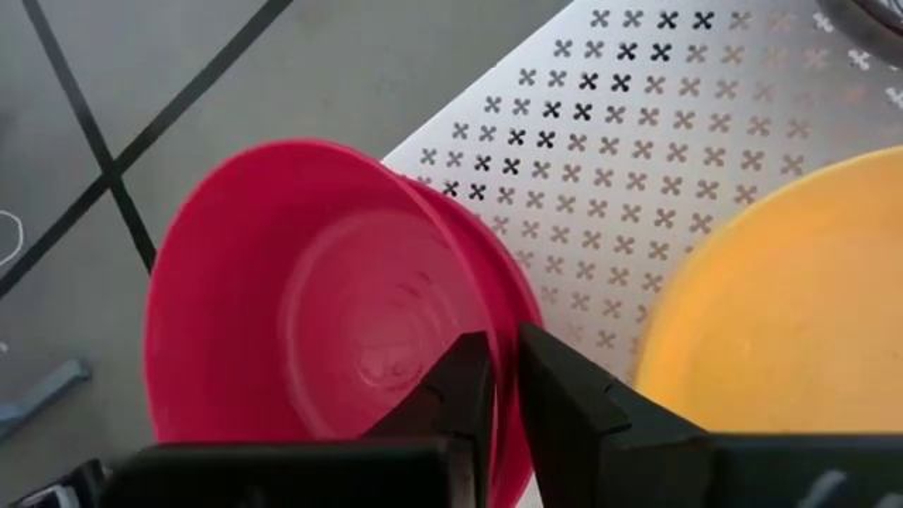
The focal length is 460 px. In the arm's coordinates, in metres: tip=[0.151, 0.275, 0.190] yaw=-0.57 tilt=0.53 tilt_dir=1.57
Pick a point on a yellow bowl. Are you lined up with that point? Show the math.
Yellow bowl: at (772, 354)
Where the gripper would land: (535, 324)
Offset right in the picture ≈ 0.065 m
Offset up in the picture ≈ -0.005 m
Picture right, in the arm's axes = (cos(yaw), sin(yaw)) = (cos(-0.57), sin(-0.57)) = (0.842, -0.540)
Picture up, in the arm's axes = (-sin(yaw), cos(yaw)) = (0.540, 0.842)
Move = offset right · picture right + offset up · picture up = 0.065 · (0.842, -0.540) + (-0.005) · (0.540, 0.842) = (0.052, -0.039) m
Goal = tip + move = (0.151, 0.275) + (0.052, -0.039) = (0.203, 0.236) m
Distance to move = √(0.052² + (-0.039)²) = 0.065 m
Lined up (within 0.02 m)? 0.065 ≥ 0.02, so no
